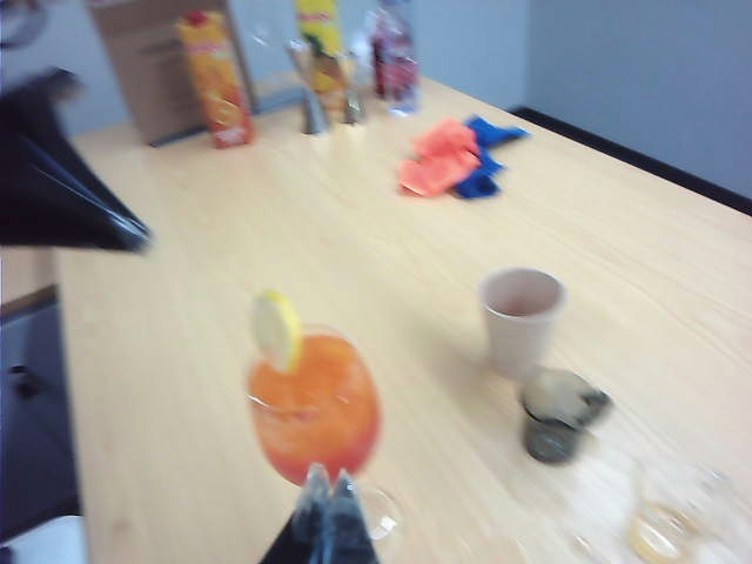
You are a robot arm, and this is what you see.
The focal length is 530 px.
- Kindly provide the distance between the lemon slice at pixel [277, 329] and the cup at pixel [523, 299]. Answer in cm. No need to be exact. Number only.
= 29
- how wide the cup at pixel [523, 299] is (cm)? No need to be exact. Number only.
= 6
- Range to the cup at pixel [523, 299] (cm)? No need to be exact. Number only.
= 52
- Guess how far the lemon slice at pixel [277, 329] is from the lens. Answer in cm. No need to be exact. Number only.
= 31
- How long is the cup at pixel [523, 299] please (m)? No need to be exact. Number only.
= 0.10
